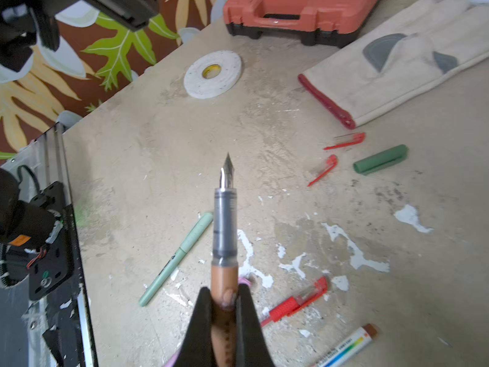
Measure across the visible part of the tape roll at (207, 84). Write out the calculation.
Actual span ≈ 12.0 cm
Opposite edges: (185, 87), (241, 62)
Apparent span = √((241 - 185)² + (87 - 62)²) = 61 px
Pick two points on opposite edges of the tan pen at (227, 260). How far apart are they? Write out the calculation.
Actual span ≈ 1.0 cm
Opposite edges: (212, 260), (236, 260)
Apparent span = 236 - 212 = 24 px
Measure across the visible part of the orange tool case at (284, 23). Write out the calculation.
Actual span ≈ 25.7 cm
Opposite edges: (225, 23), (364, 23)
Apparent span = 364 - 225 = 139 px
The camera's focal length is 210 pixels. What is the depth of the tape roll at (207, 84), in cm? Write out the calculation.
Distance from the camera = focal length × actual span / apparent span = 210 × 12.0 / 61 = 41.3 cm
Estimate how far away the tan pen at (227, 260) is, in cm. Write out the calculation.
Distance from the camera = focal length × actual span / apparent span = 210 × 1.0 / 24 = 8.8 cm
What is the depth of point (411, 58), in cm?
27.9
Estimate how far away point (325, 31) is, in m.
0.340
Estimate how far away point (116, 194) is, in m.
0.361
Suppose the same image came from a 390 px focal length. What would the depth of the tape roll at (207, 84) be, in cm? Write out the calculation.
Distance from the camera = focal length × actual span / apparent span = 390 × 12.0 / 61 = 76.7 cm
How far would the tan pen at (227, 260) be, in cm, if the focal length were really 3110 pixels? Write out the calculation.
Distance from the camera = focal length × actual span / apparent span = 3110 × 1.0 / 24 = 129.6 cm
